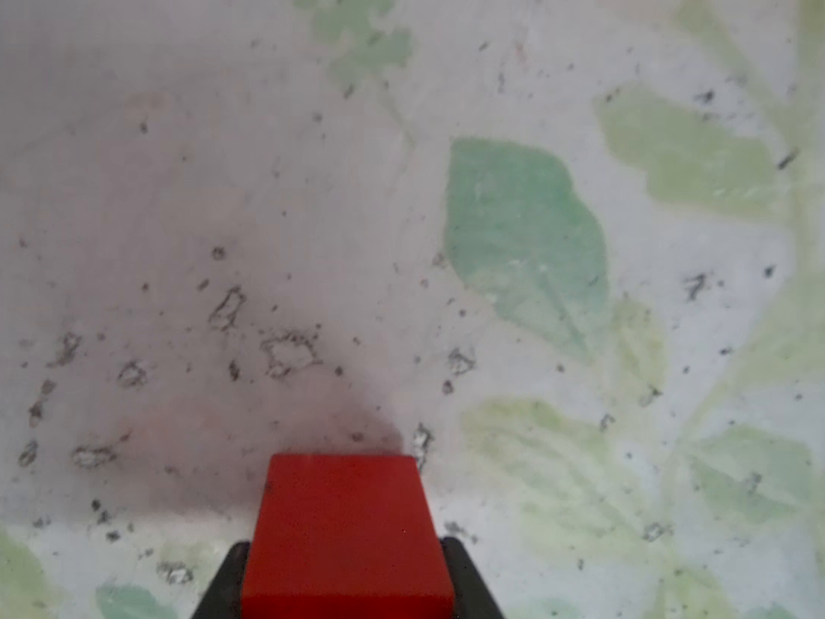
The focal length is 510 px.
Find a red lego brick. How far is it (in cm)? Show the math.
Position in the image: (346, 596)
Endpoints: (241, 602), (453, 602)
Span in pixels = 453 − 241 = 212 px
Physical span ≈ 3.0 cm
Depth = focal length × physical span / span in pixels = 510 × 3.0 / 212 = 7.2 cm
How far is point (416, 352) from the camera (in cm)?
11.1
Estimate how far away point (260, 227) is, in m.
0.104
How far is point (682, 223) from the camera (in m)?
0.110
